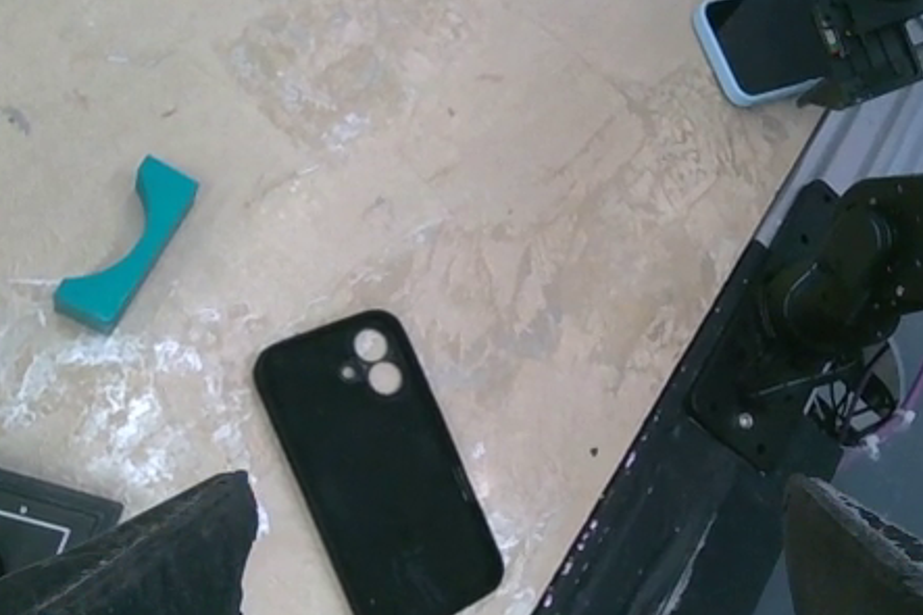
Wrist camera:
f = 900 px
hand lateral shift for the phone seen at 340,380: 10 cm to the left.
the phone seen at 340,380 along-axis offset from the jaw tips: 19 cm.
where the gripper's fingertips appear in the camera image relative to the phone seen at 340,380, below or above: Below.
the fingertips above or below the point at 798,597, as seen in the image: Above.
